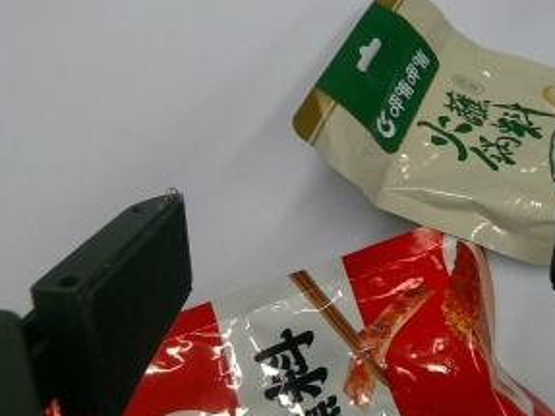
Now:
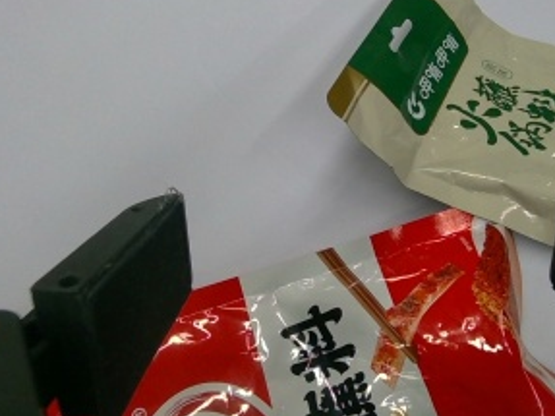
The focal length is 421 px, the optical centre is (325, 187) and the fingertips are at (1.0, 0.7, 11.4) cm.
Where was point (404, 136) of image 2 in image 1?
[373, 156]
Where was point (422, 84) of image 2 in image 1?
[392, 101]
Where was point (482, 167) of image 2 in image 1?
[452, 184]
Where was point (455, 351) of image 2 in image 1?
[425, 372]
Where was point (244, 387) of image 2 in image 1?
[218, 414]
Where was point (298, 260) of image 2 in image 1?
[271, 282]
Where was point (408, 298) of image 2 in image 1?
[379, 320]
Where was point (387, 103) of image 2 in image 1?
[355, 123]
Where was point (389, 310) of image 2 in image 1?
[360, 332]
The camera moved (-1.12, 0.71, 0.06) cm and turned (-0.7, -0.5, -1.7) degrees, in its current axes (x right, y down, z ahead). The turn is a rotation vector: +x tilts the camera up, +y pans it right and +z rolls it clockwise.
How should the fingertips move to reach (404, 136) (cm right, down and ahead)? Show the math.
Match in image 1: (373, 156)
Lens distortion: small
Corrected for the turn = (373, 156) rotated by (0.7, 0.5, 1.7) degrees = (378, 152)
Disparity in x = 378 - 404 = -26 px
Pixels from centre = 378 - 325 = 53 px
Depth = (focal length * move right - pixels from centre * move ahead) / disparity = (421 * (-1.12) - 53 * 0.06) / (-26) = (-471.52 - 3.18) / (-26) = -474.7 / (-26) = 18.3 cm
Right of the camera = (x - centre x) * depth / focal length = (404 - 325) * 18.3 / 421 = 3.4 cm
Down from the camera = (y - centre y) * depth / focal length = (136 - 187) * 18.3 / 421 = -2.2 cm
Offset = (right, down, depth) - fingertips = (3.4, -2.2, 18.3) - (1.0, 0.7, 11.4) = (2.4, -2.9, 6.9) cm
Between the fingers? no
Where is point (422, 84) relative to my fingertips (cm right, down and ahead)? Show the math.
Match in image 1: (392, 101)
Lens distortion: small
Corrected for the turn = (392, 101) rotated by (0.7, 0.5, 1.7) degrees = (399, 98)
Disparity in x = 399 - 422 = -23 px
Pixels from centre = 399 - 325 = 74 px
Depth = (focal length * move right - pixels from centre * move ahead) / disparity = (421 * (-1.12) - 74 * 0.06) / (-23) = (-471.52 - 4.44) / (-23) = -475.96 / (-23) = 20.7 cm
Right of the camera = (x - centre x) * depth / focal length = (422 - 325) * 20.7 / 421 = 4.8 cm
Down from the camera = (y - centre y) * depth / focal length = (84 - 187) * 20.7 / 421 = -5.1 cm
Offset = (right, down, depth) - fingertips = (4.8, -5.1, 20.7) - (1.0, 0.7, 11.4) = (3.8, -5.8, 9.3) cm
Between the fingers? no
